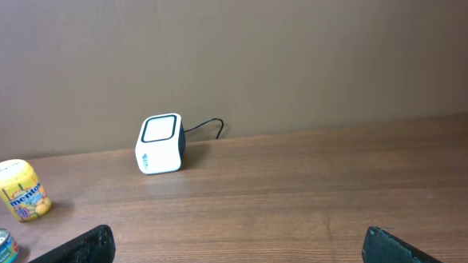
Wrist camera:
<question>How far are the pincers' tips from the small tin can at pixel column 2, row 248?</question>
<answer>Around 16.8 in to the small tin can at pixel column 2, row 248.</answer>
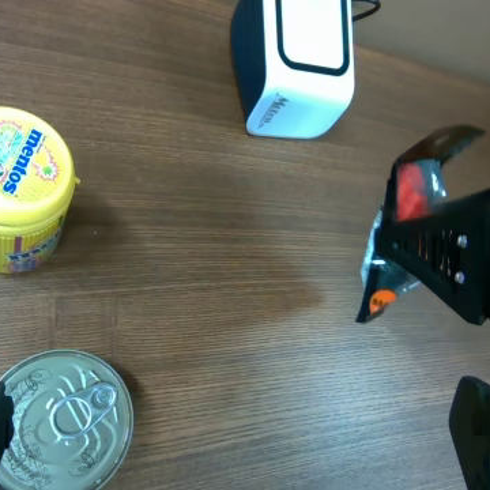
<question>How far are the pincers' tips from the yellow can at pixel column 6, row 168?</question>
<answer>Around 5.7 in to the yellow can at pixel column 6, row 168.</answer>
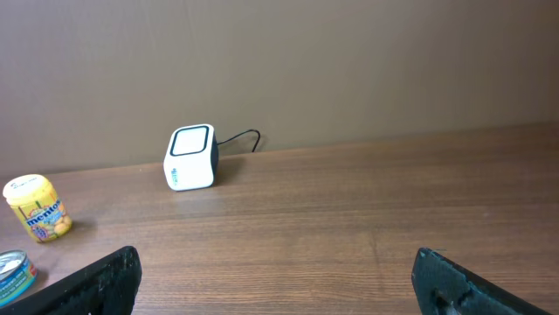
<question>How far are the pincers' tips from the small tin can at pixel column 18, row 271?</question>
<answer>Around 16.8 in to the small tin can at pixel column 18, row 271.</answer>
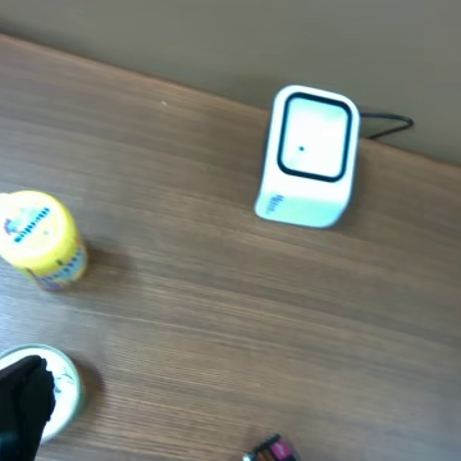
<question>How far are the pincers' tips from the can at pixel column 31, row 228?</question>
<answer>Around 10.4 in to the can at pixel column 31, row 228.</answer>
